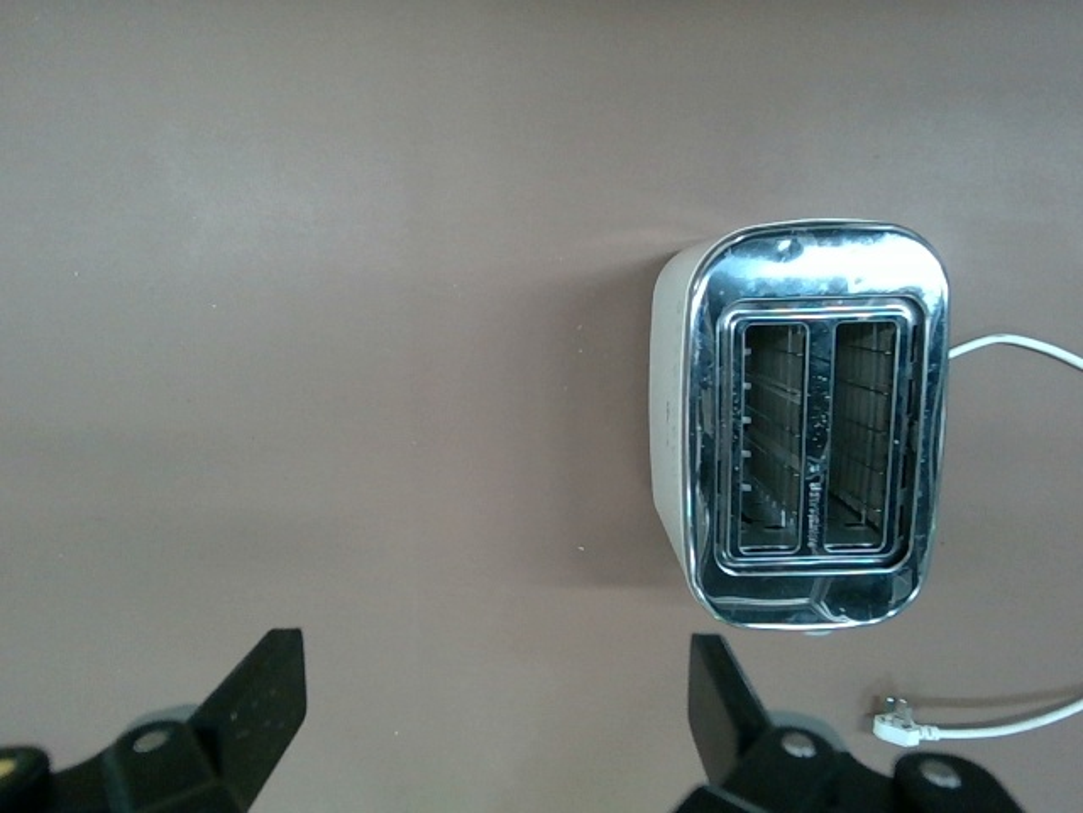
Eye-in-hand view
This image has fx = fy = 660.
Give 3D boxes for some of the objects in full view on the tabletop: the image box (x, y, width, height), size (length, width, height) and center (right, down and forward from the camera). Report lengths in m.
1. silver and white toaster: [650, 220, 298, 410], [0.242, 0.155, 0.187], [0.161, 0.003, 0.472] m

